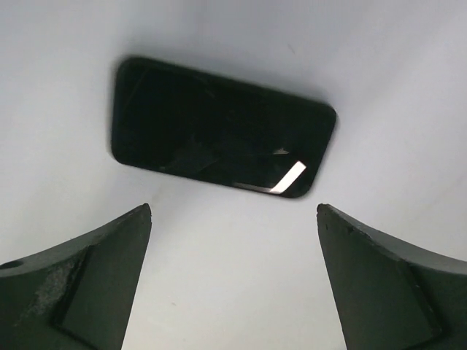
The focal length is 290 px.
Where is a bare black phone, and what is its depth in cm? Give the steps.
Pixel: (219, 138)
Opposite edges: (113, 105), (323, 157)
Apparent span = √((323 - 113)² + (157 - 105)²) = 216 px
True span ≈ 15.0 cm
Distance from the camera = focal length · true span / apparent span = 290 · 15.0 / 216 = 20.1 cm
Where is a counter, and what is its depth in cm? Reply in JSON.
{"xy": [379, 65], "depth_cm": 18.1}
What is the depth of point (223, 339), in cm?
30.3
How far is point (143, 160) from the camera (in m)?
0.21
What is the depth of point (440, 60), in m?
0.18
